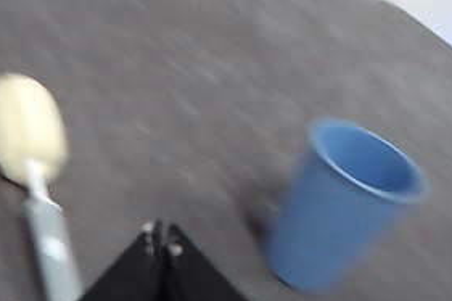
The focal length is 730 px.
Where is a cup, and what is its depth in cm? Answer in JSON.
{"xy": [354, 185], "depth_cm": 47.1}
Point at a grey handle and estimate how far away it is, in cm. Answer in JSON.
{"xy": [47, 222], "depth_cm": 46.7}
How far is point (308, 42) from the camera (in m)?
0.953
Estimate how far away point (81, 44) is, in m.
0.726
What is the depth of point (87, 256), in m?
0.481
